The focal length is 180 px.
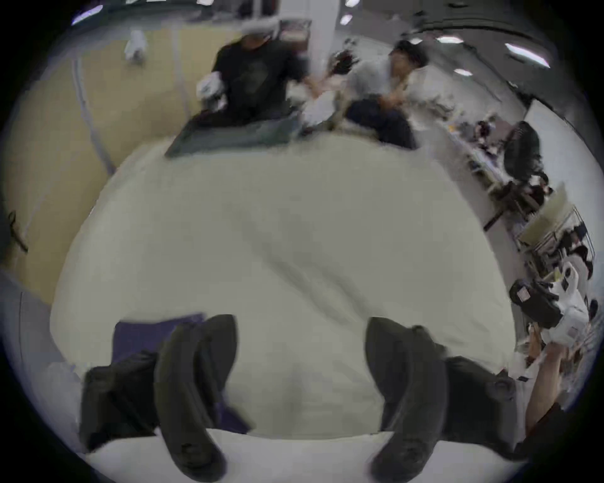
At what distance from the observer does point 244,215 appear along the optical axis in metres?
0.464

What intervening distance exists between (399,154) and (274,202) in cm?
75.7

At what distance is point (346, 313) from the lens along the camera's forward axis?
0.354 m

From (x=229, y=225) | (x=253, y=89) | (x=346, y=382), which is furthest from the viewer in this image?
(x=253, y=89)

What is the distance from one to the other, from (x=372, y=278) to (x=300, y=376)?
0.887 feet

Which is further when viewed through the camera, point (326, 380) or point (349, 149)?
point (349, 149)

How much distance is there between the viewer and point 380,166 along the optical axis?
685 mm

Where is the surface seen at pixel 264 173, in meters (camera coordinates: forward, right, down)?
(0.569, -0.129, -0.233)

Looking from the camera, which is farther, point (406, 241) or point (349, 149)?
point (349, 149)

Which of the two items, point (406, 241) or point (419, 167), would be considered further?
point (419, 167)

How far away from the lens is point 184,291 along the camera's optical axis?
1.105 ft

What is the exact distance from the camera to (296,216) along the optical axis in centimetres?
48.0

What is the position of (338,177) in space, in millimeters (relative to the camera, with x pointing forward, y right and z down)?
(598, 127, -227)

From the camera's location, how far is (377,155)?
29.03 inches

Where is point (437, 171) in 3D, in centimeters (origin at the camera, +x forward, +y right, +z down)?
(79.1, 78.5, -40.9)

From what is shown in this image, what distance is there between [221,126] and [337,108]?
2.547 feet

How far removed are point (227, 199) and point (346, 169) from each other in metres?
0.446

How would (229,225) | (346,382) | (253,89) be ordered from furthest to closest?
(253,89) > (229,225) > (346,382)

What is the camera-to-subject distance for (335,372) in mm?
286

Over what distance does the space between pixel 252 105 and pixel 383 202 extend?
810 millimetres

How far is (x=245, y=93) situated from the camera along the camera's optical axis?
2.241 feet

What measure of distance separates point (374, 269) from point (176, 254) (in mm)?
499

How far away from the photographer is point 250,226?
0.447 metres
